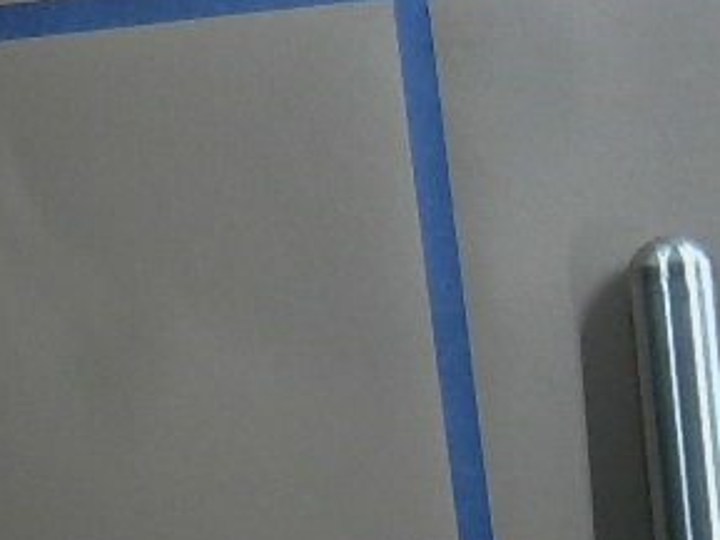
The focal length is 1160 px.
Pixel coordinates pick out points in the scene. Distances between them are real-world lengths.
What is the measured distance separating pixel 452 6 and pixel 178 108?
0.268 ft

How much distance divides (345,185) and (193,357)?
6.4 cm

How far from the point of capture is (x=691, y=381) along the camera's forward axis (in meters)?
0.313

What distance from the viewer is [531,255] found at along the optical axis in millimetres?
329

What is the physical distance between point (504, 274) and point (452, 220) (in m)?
0.021

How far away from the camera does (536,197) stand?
1.083 feet

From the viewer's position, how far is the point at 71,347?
32.3cm

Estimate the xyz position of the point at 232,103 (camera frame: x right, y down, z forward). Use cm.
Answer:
(-3.5, -4.6, 32.8)

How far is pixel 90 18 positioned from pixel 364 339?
11.6 cm

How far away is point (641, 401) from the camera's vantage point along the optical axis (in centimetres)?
32.0

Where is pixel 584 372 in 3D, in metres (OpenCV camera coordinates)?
(0.064, 0.029, 0.328)

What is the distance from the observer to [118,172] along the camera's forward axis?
12.83 inches

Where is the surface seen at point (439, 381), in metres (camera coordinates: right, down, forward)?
(0.023, 0.032, 0.326)

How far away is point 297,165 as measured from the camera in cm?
32.8

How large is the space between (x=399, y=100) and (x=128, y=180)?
0.258 ft

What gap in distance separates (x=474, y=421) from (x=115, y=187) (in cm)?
12.0

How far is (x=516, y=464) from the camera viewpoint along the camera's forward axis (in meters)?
0.325

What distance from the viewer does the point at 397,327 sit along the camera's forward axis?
1.071 feet
